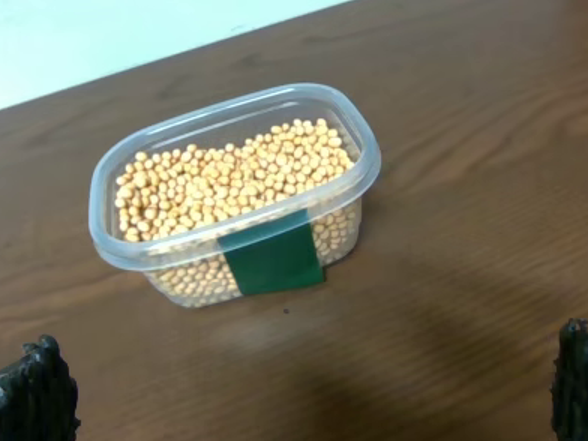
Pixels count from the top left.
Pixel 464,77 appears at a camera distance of 41.6 centimeters.
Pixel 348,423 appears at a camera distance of 22.7 centimeters.
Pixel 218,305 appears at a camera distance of 29.3 centimeters.
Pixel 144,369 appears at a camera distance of 27.1 centimeters.
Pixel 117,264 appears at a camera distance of 24.0 centimeters.
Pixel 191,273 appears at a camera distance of 25.5 centimeters.
